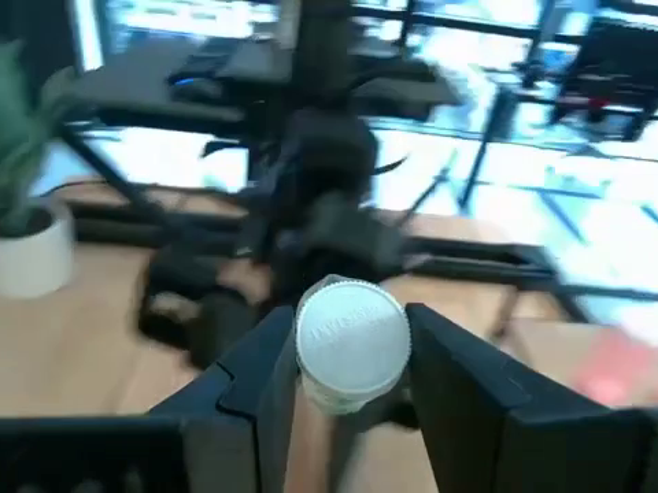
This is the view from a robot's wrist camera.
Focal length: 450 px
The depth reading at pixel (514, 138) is three hundred forty-seven centimetres.
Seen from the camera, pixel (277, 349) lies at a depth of eight centimetres.
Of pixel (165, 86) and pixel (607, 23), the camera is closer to pixel (165, 86).
